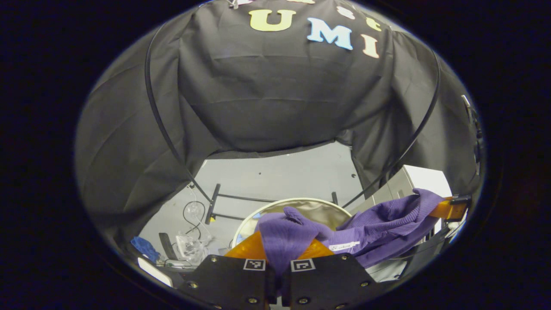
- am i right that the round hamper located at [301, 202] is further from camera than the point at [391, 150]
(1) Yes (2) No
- 2
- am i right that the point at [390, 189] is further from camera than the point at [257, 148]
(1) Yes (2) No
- 2
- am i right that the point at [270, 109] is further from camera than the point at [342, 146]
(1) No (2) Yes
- 1
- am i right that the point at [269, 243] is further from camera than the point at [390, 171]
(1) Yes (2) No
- 2
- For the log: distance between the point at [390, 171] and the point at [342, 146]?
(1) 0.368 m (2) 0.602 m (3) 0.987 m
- 2
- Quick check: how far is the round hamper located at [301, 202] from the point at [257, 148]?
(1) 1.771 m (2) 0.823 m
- 2
